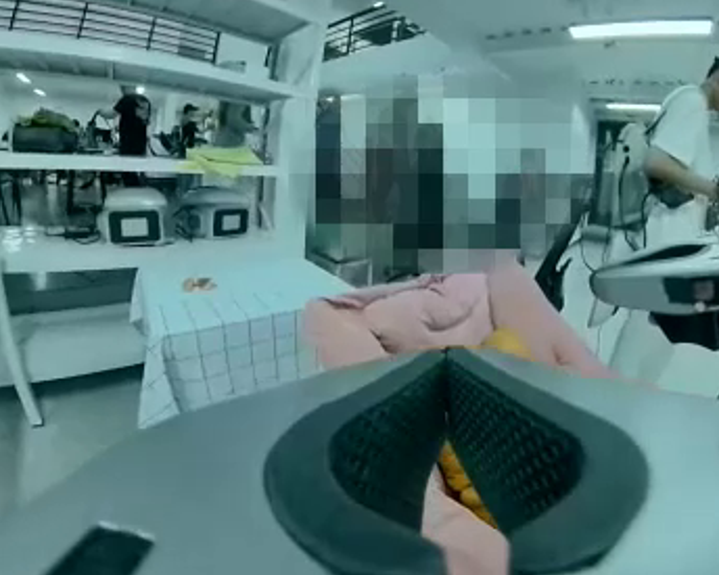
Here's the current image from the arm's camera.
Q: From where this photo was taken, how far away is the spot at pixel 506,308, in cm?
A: About 75.9 cm from the camera.
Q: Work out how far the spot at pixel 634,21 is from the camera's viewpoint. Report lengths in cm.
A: The camera is 121.2 cm from the spot at pixel 634,21.
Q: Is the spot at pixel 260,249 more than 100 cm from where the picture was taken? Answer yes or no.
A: yes
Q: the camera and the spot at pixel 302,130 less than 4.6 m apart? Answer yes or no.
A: yes
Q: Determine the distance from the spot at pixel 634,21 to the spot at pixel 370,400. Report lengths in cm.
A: Just about 303.8 cm.
